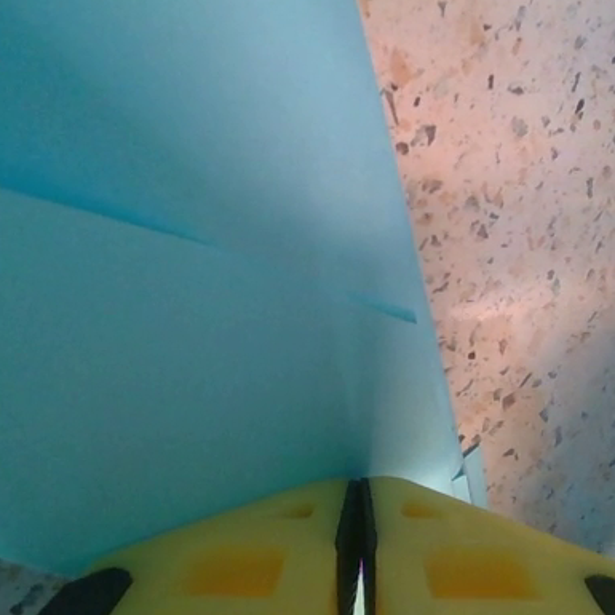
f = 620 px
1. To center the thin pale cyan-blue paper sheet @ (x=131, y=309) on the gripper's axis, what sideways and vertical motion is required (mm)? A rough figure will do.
23 mm left, 40 mm up
